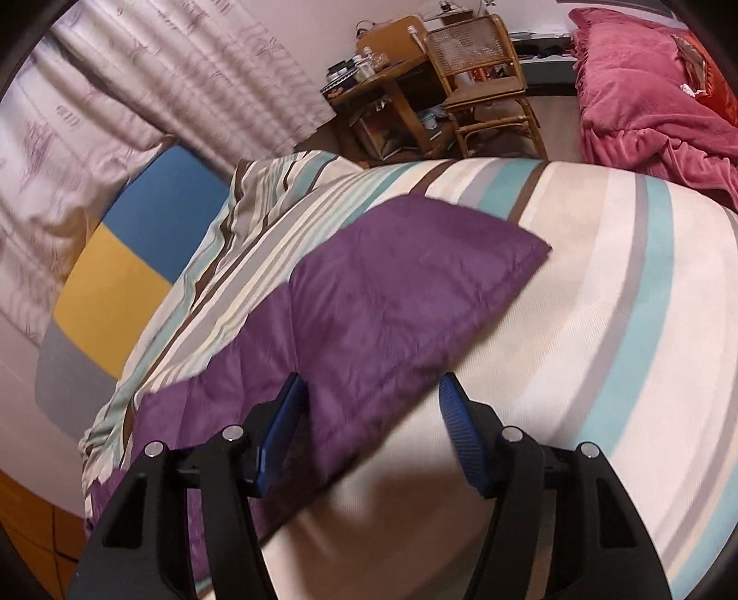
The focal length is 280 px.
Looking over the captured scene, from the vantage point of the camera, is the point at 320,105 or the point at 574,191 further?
the point at 320,105

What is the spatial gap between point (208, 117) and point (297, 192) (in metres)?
0.652

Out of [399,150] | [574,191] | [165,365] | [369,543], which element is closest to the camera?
[369,543]

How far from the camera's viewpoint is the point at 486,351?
0.120 metres

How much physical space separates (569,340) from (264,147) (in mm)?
1193

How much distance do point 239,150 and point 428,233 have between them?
103.6cm

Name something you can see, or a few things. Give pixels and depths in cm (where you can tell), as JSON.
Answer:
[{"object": "pink blanket", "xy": [646, 102]}, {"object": "bed", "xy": [600, 323], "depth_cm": 9.4}]

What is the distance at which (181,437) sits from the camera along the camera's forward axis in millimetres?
151

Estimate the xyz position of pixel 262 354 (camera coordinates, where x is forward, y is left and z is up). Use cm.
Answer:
(17.4, 6.9, -3.0)

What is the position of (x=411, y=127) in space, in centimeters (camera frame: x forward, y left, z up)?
(106.7, -18.7, 79.9)

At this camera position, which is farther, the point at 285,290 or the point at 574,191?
the point at 285,290

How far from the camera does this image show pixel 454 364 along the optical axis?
0.411 feet

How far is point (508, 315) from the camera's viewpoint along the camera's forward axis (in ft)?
0.403

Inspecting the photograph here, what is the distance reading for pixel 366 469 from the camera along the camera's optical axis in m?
0.116

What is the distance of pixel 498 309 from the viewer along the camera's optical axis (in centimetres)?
11.7

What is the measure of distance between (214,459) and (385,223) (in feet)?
0.553

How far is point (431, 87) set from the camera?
110.3 cm

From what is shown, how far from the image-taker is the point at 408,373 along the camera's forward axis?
11.2cm
